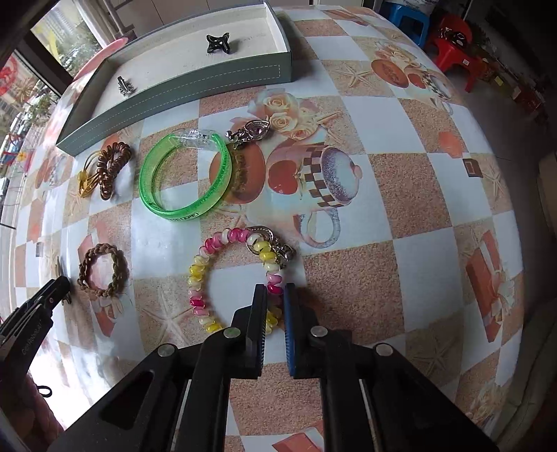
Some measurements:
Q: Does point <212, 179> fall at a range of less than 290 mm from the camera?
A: Yep
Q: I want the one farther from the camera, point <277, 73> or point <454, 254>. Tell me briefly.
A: Point <277, 73> lies farther out.
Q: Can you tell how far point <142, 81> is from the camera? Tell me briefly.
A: It's about 181 mm away.
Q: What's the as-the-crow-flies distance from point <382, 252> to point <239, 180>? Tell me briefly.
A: It comes to 109 mm.
